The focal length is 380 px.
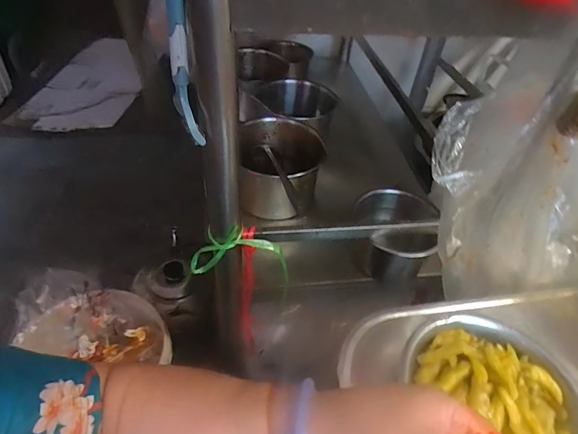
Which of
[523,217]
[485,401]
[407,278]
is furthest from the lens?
[407,278]

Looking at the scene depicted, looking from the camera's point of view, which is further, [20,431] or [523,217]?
[523,217]

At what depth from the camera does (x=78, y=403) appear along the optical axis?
0.269 meters

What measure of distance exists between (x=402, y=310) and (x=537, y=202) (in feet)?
0.625

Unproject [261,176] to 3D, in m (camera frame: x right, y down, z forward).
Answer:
(-0.041, -0.060, 0.563)

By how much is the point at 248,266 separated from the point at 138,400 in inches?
9.18

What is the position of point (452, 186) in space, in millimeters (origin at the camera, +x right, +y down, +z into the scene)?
(154, -29, 355)

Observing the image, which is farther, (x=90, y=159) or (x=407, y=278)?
(x=90, y=159)

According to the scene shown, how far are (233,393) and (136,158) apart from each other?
1.240 meters

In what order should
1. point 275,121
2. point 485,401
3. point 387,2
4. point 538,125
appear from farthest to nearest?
point 275,121
point 538,125
point 485,401
point 387,2

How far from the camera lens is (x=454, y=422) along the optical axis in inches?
9.66

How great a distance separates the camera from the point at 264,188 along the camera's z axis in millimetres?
584

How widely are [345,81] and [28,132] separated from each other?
136.5 cm

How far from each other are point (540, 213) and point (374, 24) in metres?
0.286

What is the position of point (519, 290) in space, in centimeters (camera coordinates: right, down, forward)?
(30.1, 9.6, 49.2)

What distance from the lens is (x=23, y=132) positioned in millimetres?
1633

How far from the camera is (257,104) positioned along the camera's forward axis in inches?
31.67

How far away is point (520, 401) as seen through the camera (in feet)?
1.080

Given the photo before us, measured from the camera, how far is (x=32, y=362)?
27.5 cm

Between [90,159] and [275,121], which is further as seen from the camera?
[90,159]

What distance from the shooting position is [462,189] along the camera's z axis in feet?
1.154

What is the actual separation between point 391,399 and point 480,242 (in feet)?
0.881

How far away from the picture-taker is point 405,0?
0.287 m
